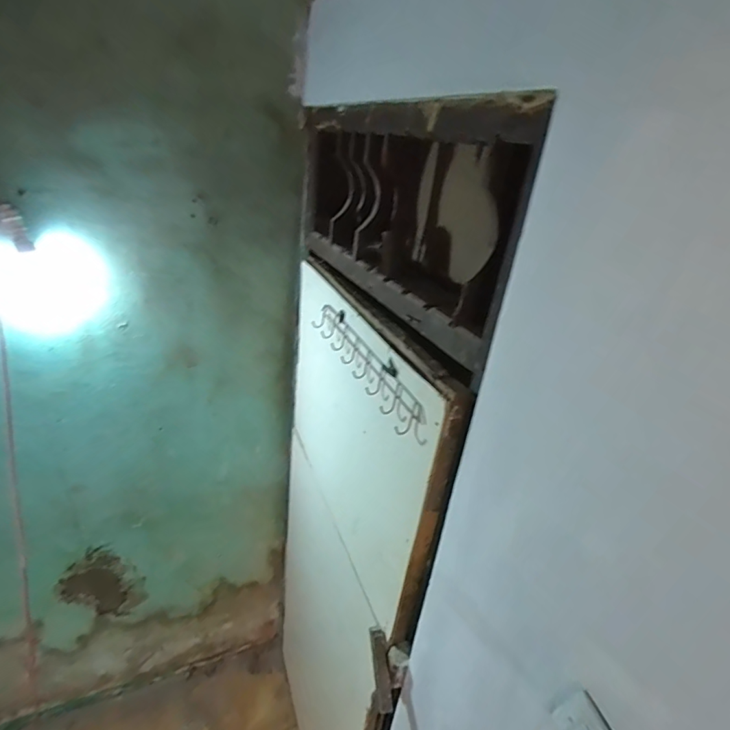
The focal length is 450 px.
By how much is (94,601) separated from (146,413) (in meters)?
0.698

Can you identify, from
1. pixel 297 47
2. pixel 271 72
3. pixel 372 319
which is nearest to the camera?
pixel 372 319

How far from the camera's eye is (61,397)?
1164 millimetres

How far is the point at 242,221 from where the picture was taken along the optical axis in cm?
126.1

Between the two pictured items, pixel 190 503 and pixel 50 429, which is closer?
pixel 50 429

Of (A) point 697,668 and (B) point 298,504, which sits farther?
(B) point 298,504

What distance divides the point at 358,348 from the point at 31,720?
1.782 meters

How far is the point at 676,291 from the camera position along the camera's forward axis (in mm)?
414

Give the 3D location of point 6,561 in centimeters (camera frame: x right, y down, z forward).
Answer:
(-103.6, 56.8, 128.8)

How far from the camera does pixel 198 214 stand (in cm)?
116.9

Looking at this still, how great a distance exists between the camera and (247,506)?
1566mm

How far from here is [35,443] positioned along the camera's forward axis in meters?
1.190

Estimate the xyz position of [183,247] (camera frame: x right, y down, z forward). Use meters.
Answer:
(-0.490, -0.317, 1.201)

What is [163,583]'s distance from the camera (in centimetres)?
154.4

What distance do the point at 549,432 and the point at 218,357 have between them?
101.7 cm

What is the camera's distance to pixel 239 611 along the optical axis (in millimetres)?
1784

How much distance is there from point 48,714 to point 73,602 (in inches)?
19.85

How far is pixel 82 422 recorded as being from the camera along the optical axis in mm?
1217

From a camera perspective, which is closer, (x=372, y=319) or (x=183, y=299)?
(x=372, y=319)

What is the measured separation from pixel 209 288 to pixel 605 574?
3.763 ft

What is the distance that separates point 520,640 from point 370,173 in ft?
2.828

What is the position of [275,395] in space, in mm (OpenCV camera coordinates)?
(-288, 97, 1431)

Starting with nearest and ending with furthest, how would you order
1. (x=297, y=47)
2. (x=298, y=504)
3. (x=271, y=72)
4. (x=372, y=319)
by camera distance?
(x=372, y=319)
(x=297, y=47)
(x=271, y=72)
(x=298, y=504)
